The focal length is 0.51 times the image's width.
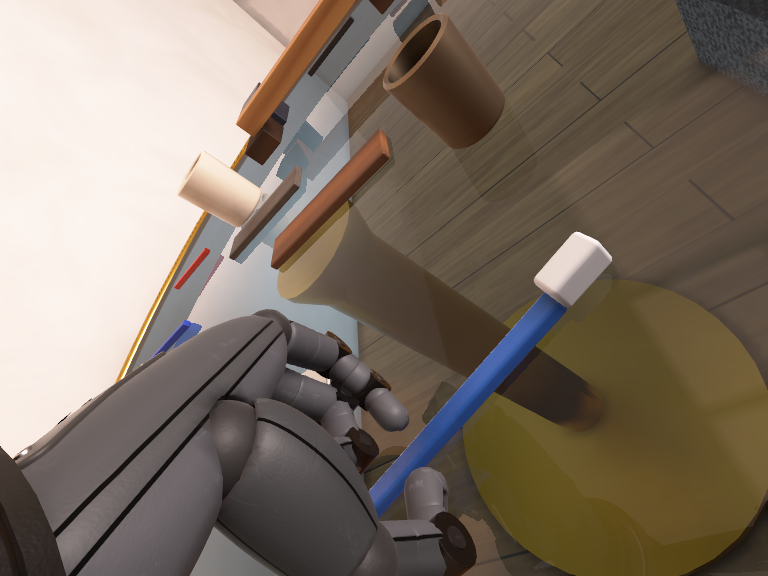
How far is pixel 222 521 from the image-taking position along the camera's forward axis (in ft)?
0.234

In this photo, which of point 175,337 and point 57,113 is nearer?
point 175,337

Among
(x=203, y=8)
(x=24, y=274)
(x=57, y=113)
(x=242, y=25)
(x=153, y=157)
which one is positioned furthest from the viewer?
(x=242, y=25)

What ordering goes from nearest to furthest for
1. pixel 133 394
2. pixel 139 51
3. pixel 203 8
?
1. pixel 133 394
2. pixel 139 51
3. pixel 203 8

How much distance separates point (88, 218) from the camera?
0.997m

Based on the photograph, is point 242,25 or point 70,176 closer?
point 70,176

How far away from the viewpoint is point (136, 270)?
1011 millimetres

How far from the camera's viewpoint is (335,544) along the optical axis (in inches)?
2.97

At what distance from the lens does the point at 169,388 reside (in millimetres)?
72

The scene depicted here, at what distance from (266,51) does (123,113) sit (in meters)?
1.426

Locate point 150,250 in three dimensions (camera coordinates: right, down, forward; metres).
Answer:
(-0.620, -0.100, 1.073)

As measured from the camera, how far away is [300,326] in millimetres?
130

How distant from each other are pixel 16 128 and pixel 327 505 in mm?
1352

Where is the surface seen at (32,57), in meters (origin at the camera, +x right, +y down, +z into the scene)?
(-1.000, -0.656, 1.148)

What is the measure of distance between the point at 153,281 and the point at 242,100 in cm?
120.5

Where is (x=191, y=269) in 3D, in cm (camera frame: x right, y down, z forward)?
(-31.4, -3.0, 65.9)

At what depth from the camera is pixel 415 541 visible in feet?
0.309

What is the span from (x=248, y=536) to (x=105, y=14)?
6.705 ft

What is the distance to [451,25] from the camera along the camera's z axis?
0.190 metres

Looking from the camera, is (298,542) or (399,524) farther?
(399,524)

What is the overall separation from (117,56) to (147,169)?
537 mm

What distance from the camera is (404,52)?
0.716 feet
